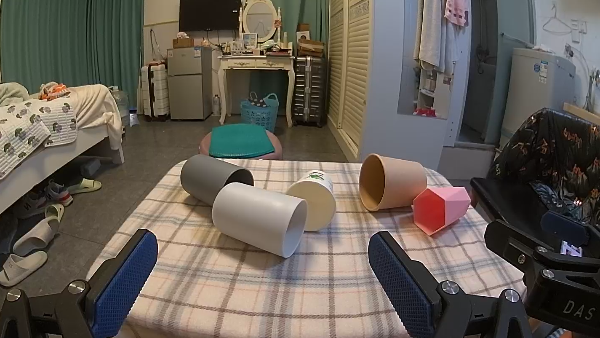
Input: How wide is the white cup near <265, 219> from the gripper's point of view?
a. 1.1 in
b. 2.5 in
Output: b
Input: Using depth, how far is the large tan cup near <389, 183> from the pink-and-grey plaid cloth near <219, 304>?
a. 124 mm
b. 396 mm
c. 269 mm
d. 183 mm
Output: c
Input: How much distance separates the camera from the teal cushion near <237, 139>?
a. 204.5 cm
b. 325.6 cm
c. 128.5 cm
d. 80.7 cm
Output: d
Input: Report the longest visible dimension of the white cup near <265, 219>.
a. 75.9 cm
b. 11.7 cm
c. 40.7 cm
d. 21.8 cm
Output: b
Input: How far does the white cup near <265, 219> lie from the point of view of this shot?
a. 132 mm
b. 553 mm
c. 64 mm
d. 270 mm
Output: d
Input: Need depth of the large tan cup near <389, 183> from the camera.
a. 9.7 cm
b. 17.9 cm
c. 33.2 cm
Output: c
